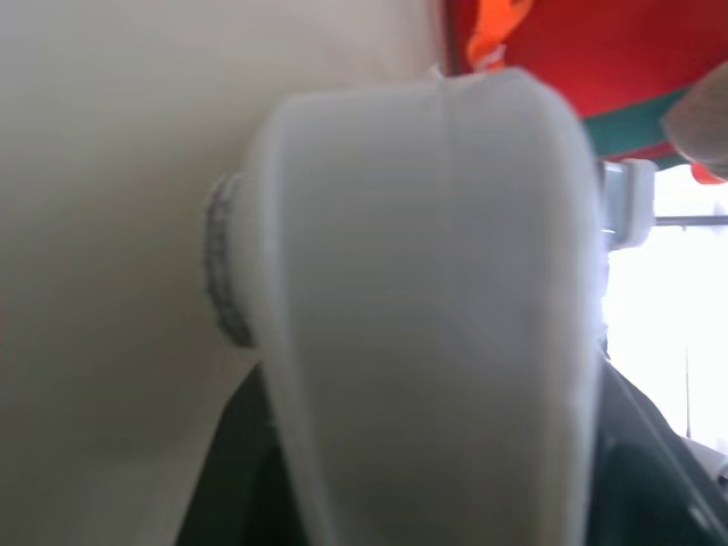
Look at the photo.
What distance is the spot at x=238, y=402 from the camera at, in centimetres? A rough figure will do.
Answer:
7 centimetres
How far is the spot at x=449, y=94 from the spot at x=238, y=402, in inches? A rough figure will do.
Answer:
2 inches
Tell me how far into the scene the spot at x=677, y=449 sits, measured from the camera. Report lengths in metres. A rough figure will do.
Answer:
0.06 metres
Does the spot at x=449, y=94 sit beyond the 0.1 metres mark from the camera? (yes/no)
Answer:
No
